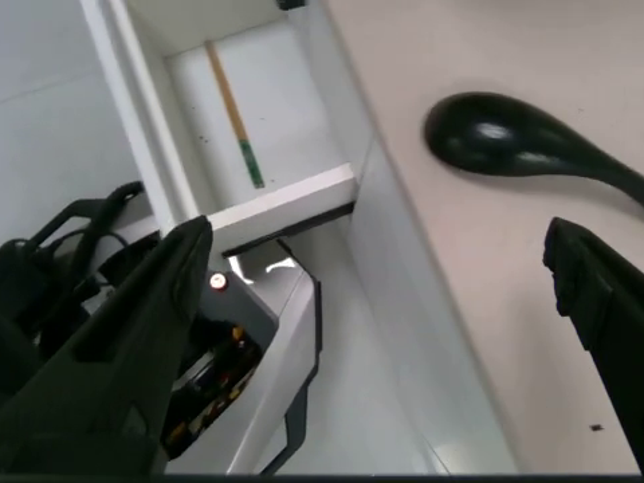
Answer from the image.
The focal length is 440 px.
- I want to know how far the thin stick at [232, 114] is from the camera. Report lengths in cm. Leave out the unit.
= 62.0
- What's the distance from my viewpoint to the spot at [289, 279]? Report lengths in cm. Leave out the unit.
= 74.1
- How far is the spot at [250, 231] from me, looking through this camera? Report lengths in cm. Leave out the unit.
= 55.2
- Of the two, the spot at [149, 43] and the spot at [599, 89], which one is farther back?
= spot at [149, 43]
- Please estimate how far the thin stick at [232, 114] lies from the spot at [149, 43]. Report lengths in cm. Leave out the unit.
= 13.1
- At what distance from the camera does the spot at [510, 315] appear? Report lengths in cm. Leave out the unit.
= 17.5
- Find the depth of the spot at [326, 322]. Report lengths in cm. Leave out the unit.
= 92.0
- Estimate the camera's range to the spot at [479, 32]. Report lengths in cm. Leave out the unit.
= 18.6
